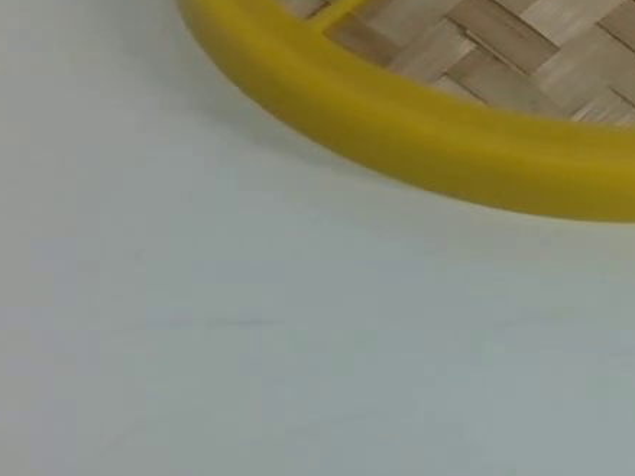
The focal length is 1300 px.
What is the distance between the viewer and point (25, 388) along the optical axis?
0.258 meters

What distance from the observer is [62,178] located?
11.99 inches

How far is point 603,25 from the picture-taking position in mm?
321

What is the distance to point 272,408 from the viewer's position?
25.7 centimetres

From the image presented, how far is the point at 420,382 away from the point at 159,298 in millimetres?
56

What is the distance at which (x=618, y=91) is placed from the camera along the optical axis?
310 mm

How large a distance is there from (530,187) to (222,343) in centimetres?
8.2

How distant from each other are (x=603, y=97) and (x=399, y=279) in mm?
69

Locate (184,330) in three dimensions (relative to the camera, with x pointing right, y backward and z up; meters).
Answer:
(-0.026, -0.272, -0.019)

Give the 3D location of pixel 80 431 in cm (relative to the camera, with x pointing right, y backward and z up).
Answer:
(-4.3, -25.1, -3.6)

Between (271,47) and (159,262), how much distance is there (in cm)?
6.5

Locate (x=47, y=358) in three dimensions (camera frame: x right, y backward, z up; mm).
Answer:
(-51, -264, -24)

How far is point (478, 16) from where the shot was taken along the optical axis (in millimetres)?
321

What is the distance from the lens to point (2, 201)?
0.297m

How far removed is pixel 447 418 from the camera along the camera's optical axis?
25.7 centimetres

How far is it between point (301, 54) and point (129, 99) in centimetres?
4.3

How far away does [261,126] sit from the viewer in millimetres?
324

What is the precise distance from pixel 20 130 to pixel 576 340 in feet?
0.444
